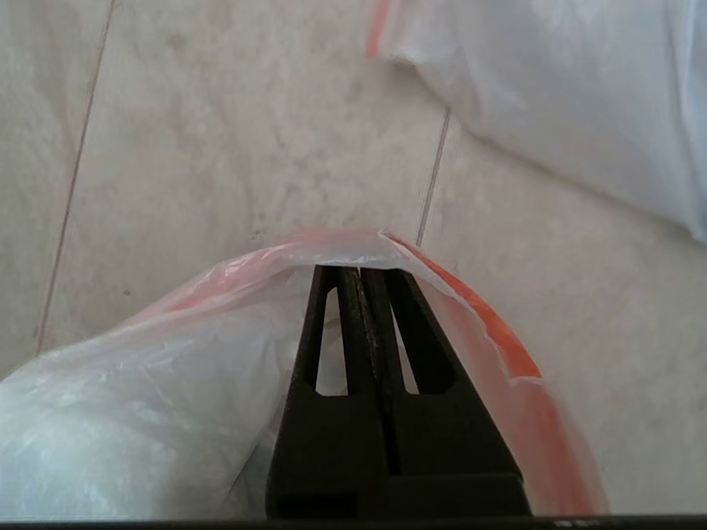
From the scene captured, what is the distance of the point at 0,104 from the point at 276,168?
28.8 cm

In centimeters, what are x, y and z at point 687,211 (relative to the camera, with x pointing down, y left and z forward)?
(-3.2, -19.6, 28.9)

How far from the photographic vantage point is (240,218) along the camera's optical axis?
374mm

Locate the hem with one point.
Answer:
(482, 316)

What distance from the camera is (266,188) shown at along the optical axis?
1.215 ft

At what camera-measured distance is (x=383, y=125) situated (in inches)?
13.77

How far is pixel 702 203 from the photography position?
0.917 ft

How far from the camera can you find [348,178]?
1.165 ft

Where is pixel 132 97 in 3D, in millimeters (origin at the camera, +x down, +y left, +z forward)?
(-149, 197, 404)

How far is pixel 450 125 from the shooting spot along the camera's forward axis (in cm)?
34.2

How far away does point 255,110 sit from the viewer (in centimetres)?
38.0

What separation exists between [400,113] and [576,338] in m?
0.200

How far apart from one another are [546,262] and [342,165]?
0.161 meters

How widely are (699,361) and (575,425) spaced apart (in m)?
0.089

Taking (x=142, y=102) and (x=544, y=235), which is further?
(x=142, y=102)

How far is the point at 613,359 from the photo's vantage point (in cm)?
33.0

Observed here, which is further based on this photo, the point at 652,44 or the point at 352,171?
the point at 352,171

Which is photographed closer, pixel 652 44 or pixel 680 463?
pixel 652 44
